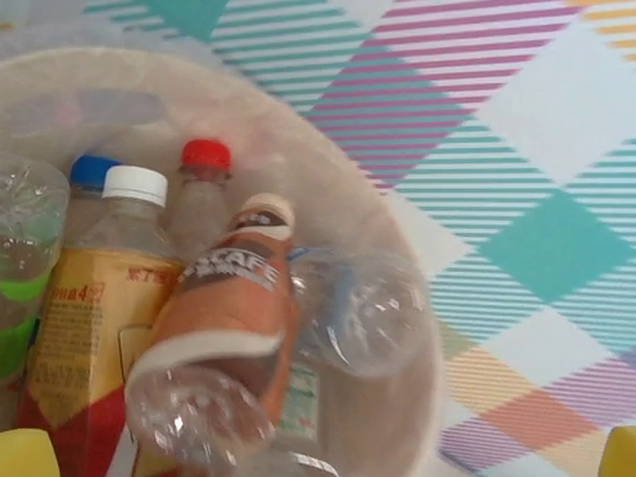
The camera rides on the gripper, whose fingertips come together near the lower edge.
What distance lies between the bottles at 215,319 and the tips of the gripper?
Answer: Something like 11.8 centimetres.
